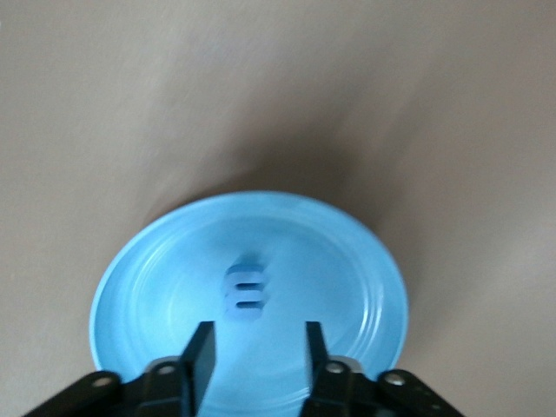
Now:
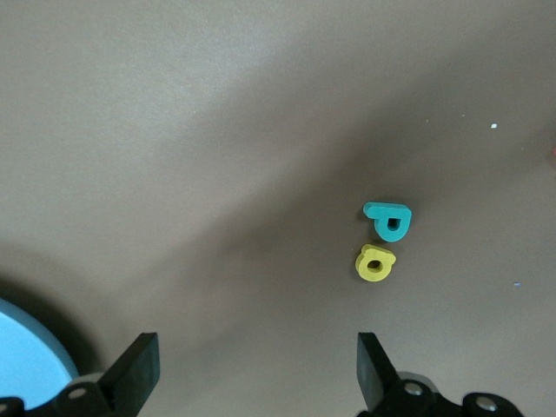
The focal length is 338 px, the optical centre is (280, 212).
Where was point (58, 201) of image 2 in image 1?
[313, 56]
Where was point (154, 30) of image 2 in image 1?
out of view
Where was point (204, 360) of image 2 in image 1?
[496, 204]
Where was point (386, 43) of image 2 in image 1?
out of view
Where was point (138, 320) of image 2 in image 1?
[421, 178]
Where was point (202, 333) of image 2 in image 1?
[490, 168]
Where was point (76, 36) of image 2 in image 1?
out of view
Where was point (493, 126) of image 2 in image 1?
out of view
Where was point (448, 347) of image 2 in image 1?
out of view
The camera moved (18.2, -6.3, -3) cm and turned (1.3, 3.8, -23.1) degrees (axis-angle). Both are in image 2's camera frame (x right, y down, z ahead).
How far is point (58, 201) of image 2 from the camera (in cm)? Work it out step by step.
Match in image 1: (313, 56)
Lens distortion: small
Corrected for the turn = (313, 56) rotated by (-1.3, -3.8, 23.1) degrees = (347, 87)
Disparity in x = 347 - 58 = 289 px
Pixels from centre = 347 - 280 = 67 px
Depth = (focal length * move right - pixels from centre * move ahead) / disparity = (338 * 18.2 - 67 * (-3)) / 289 = (6151.6 - (-201)) / 289 = 6352.6 / 289 = 22.0 cm
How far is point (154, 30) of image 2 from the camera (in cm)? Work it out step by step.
Match in image 1: out of view, so can't triangulate
Depth: about 18.8 cm
